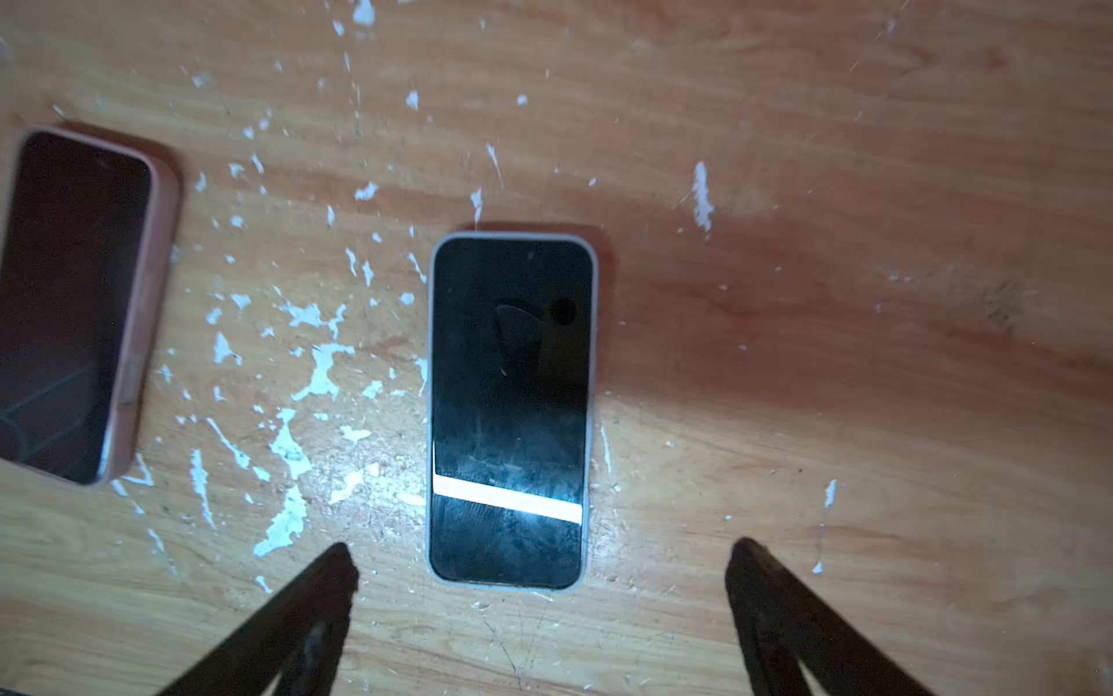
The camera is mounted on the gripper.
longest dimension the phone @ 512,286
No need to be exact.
Approximately 15 centimetres
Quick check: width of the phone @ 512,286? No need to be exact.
Approximately 7 centimetres
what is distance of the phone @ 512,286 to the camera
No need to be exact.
Approximately 17 centimetres
